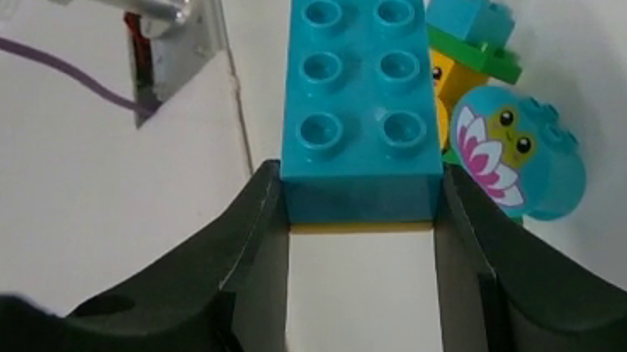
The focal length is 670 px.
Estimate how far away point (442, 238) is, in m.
0.13
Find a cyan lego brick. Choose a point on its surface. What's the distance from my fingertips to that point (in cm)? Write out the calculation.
Where the fingertips would meet: pixel (365, 178), depth: about 14.9 cm
Cyan lego brick: pixel (359, 119), depth: about 13.7 cm
Ahead = object depth - fingertip depth = 13.7 - 14.9 = -1.2 cm
Right of the fingertips: about -0.1 cm
Down from the fingertips: about -1.4 cm
Straight-line distance = sqrt(ahead^2 + right^2 + down^2) = sqrt((-1.2)^2 + (-0.1)^2 + (-1.4)^2) = 1.8 cm
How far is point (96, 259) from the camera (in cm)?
57.7
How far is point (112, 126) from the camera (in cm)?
60.5
